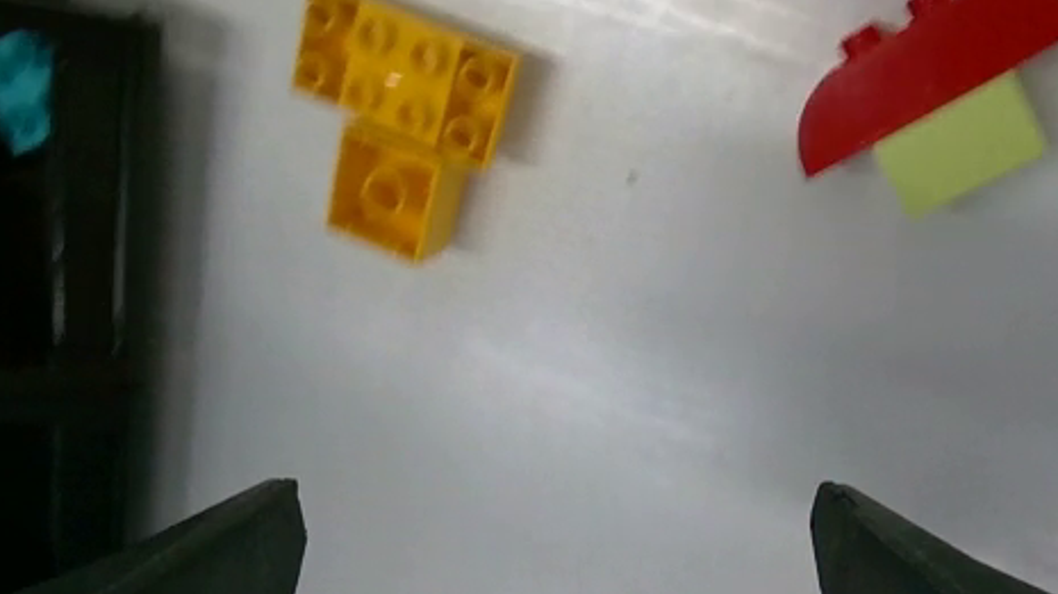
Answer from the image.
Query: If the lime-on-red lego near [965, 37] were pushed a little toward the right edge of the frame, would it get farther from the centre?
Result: Yes.
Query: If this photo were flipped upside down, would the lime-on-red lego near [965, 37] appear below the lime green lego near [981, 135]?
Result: Yes.
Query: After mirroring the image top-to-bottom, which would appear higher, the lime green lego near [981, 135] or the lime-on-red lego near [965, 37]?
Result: The lime green lego.
